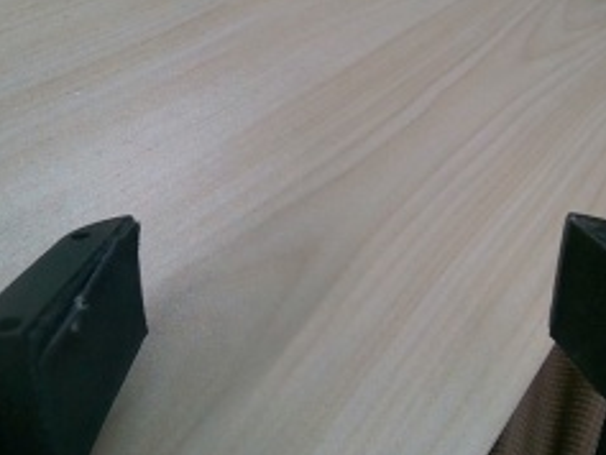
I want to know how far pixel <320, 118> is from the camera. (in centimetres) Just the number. 17.1
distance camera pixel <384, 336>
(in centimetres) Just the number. 15.0
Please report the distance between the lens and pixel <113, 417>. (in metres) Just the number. 0.116
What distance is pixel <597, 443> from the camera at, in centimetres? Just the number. 23.4
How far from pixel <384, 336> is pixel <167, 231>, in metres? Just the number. 0.064
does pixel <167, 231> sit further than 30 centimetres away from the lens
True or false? false
